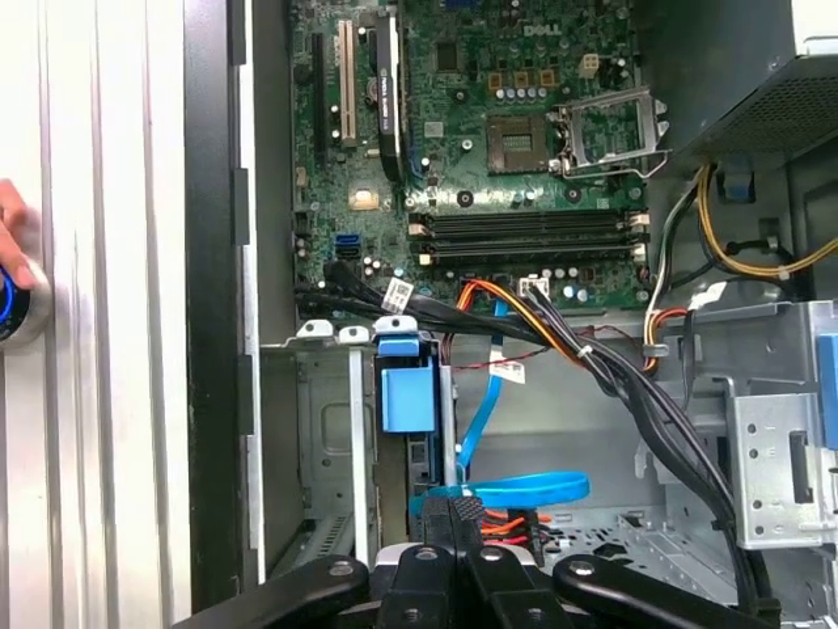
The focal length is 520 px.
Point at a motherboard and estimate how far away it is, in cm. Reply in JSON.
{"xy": [473, 138], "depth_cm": 36.5}
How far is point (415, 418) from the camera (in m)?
0.213
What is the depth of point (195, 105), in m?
0.208
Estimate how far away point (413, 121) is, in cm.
36.7
